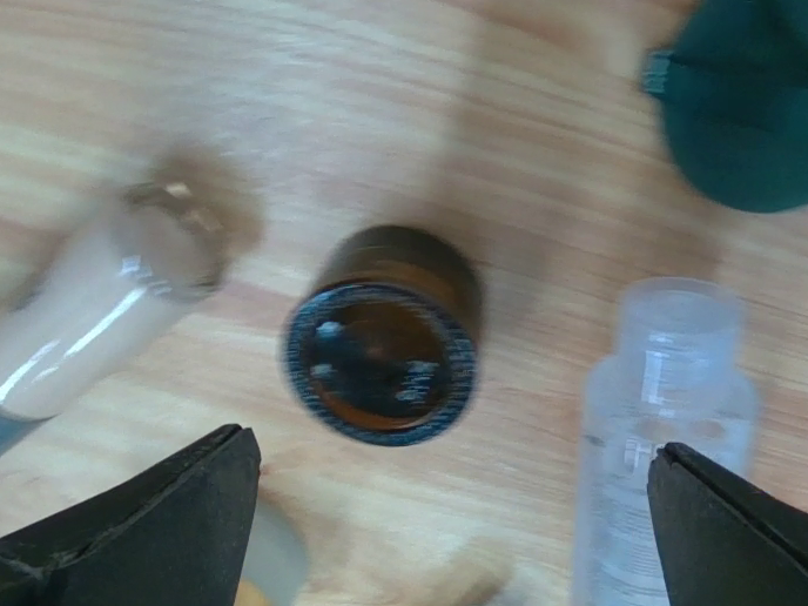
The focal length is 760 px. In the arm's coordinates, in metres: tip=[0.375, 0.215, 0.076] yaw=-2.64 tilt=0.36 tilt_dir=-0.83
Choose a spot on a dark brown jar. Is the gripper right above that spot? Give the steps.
Dark brown jar: pixel (384, 325)
Spot straight below the gripper: (463, 384)
Error right in the image ≈ -0.017 m
Error up in the image ≈ 0.014 m
Image right, in the arm's axes = (cos(yaw), sin(yaw)) = (cos(-2.64), sin(-2.64)) = (-0.877, -0.481)
Image up, in the arm's axes = (-sin(yaw), cos(yaw)) = (0.481, -0.877)
Move = error right · image right + error up · image up = -0.017 · (-0.877, -0.481) + 0.014 · (0.481, -0.877) = (0.022, -0.004) m
Target = tip + move = (0.375, 0.215) + (0.022, -0.004) = (0.397, 0.211) m
Length of the move = √(0.022² + (-0.004)²) = 0.022 m
Lined up (within 0.02 m)? 0.022 ≥ 0.02, so no
